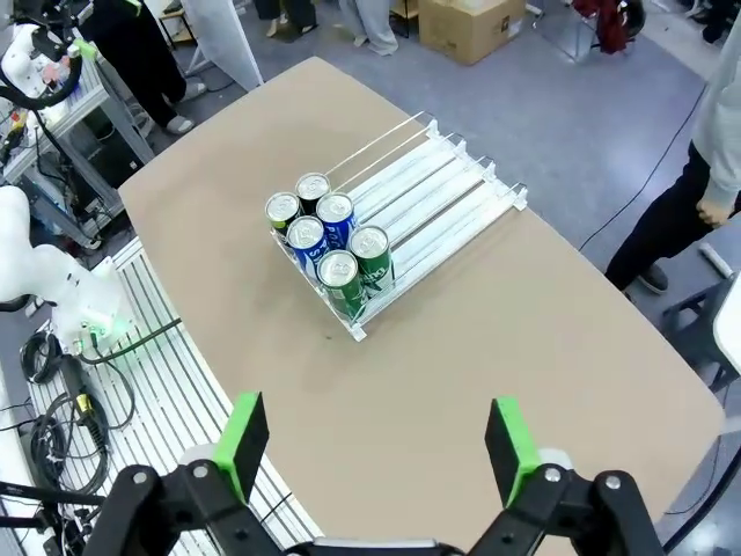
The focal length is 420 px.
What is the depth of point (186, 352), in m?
0.802
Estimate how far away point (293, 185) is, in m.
0.771
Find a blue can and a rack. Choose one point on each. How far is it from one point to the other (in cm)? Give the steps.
Blue can: pixel (307, 238), depth: about 55.0 cm
Rack: pixel (433, 197), depth: about 71.6 cm
Offset across the image: about 21.7 cm
Depth offset = 71.6 - 55.0 = 16.6 cm
Distance = sqrt(offset across the image^2 + depth offset^2) = sqrt(21.7^2 + 16.6^2) = 27.3 cm
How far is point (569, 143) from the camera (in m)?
1.839
